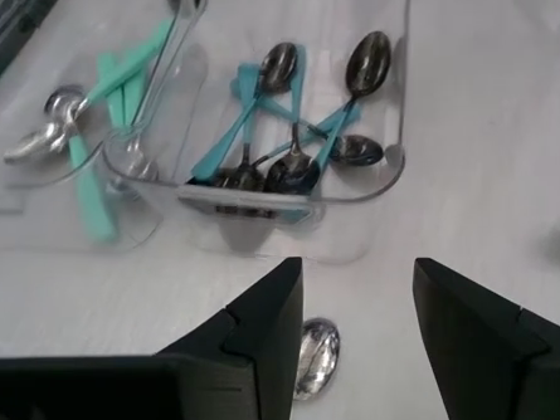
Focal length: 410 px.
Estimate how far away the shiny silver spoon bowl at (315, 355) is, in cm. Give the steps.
True span ~ 4.8 cm
Edges: (313, 397), (323, 319)
Span in pixels = sqrt((323 - 313)**2 + (397 - 319)**2) = 79 px
Depth = focal length * true span / span in pixels = 410 * 4.8 / 79 = 24.9 cm
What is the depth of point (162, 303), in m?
0.283
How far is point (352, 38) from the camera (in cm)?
42.7
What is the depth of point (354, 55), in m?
0.366
